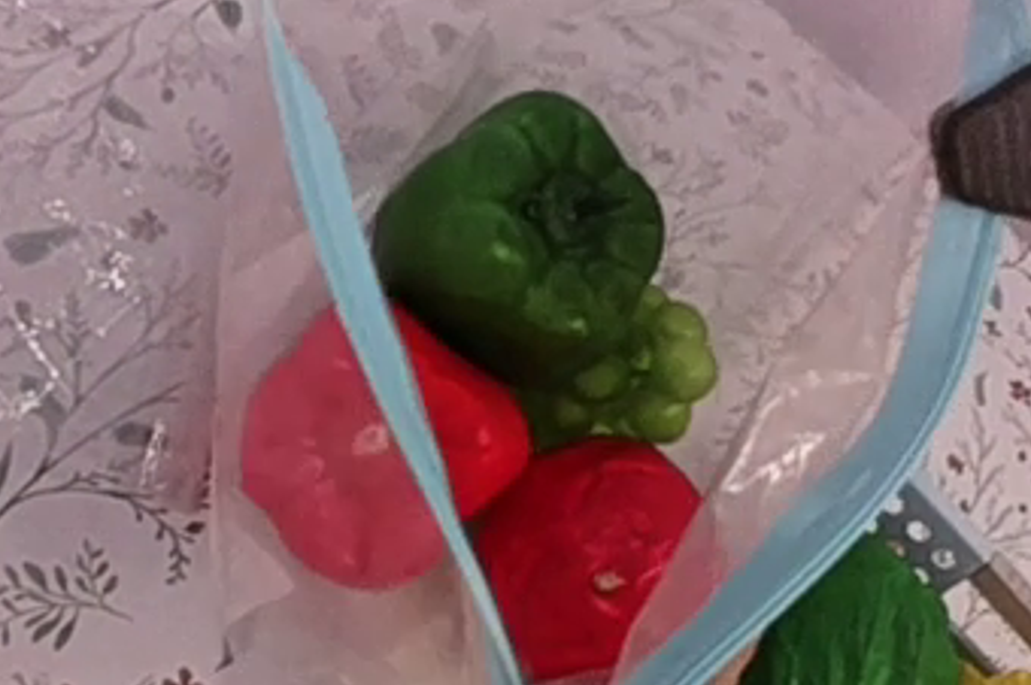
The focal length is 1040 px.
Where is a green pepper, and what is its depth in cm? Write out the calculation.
Pixel: (523, 237)
Opposite edges: (447, 145), (612, 355)
Size in pixels = √((612 − 447)² + (355 − 145)²) = 267 px
Actual size ≈ 7.0 cm
Depth = focal length × actual size ÷ size in pixels = 1040 × 7.0 ÷ 267 = 27.3 cm
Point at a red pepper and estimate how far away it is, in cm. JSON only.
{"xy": [577, 541], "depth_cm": 27.3}
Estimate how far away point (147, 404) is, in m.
0.36
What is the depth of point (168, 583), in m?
0.33
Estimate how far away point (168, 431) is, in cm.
35.7
